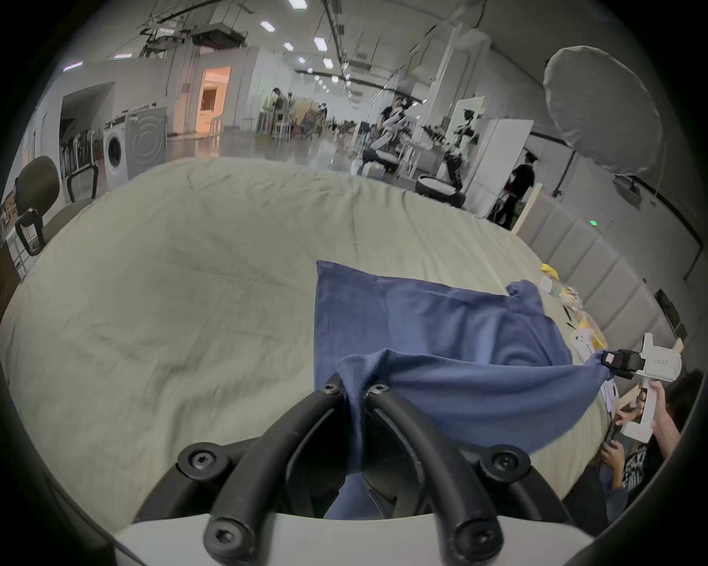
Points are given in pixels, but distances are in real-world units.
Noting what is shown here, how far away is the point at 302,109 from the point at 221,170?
588.5 cm

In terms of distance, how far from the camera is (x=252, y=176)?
56.8cm

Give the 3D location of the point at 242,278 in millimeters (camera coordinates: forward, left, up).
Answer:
(262, 153, 8)

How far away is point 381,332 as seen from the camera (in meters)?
0.255

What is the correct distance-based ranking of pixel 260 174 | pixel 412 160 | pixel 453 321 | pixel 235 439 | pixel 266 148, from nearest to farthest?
pixel 235 439, pixel 453 321, pixel 260 174, pixel 266 148, pixel 412 160

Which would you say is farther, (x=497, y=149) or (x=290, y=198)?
(x=497, y=149)

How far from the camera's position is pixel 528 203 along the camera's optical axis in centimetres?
93.5

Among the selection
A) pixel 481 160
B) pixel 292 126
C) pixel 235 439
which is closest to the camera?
pixel 235 439

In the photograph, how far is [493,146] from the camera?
2291 millimetres

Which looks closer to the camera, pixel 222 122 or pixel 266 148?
pixel 266 148

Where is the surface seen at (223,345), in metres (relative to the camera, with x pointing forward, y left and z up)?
(0.189, 0.138, -0.065)

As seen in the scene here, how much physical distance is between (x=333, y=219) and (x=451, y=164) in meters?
2.748

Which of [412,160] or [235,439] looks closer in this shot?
[235,439]

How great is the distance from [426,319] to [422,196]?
2.575 ft

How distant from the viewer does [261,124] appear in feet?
14.687

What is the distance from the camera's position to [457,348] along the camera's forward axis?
0.869 feet

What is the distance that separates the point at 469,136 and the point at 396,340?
9.445 ft

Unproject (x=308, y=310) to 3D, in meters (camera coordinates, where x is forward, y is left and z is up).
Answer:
(0.256, 0.057, -0.033)

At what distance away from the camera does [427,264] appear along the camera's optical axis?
422 mm

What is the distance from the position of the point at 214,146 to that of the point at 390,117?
352.3 centimetres

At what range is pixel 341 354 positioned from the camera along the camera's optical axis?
220mm

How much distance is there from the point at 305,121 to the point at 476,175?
15.468 ft

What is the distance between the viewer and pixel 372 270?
353mm
